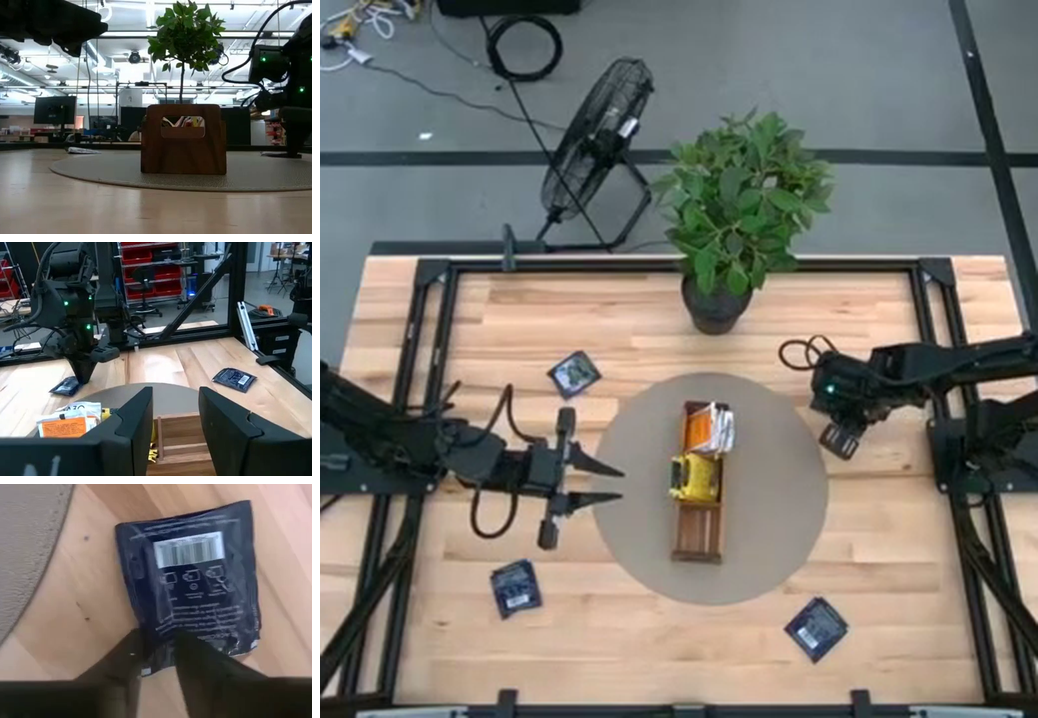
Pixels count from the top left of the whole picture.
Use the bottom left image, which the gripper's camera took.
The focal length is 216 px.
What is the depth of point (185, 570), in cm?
9.1
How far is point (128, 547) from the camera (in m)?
0.09
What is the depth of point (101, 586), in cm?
10.0
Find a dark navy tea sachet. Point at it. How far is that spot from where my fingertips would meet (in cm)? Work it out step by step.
Where the fingertips would meet: pixel (160, 636), depth ~ 10.9 cm
Dark navy tea sachet: pixel (201, 579), depth ~ 9.2 cm
Ahead = object depth - fingertip depth = 9.2 - 10.9 = -1.7 cm
Right of the fingertips ~ 1.6 cm
Down from the fingertips ~ -2.7 cm
Straight-line distance = sqrt(ahead**2 + right**2 + down**2) = sqrt((-1.7)**2 + 1.6**2 + (-2.7)**2) = 3.6 cm
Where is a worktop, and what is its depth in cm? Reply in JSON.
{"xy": [300, 558], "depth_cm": 10.6}
